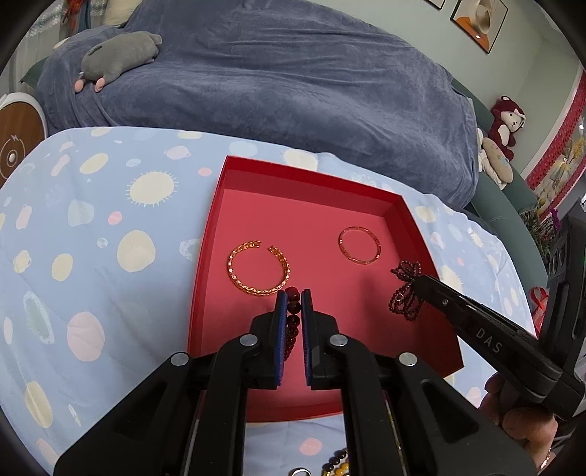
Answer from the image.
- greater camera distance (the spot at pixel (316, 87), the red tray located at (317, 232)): spot at pixel (316, 87)
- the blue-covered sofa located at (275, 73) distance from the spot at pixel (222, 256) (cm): 96
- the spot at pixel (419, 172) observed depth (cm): 85
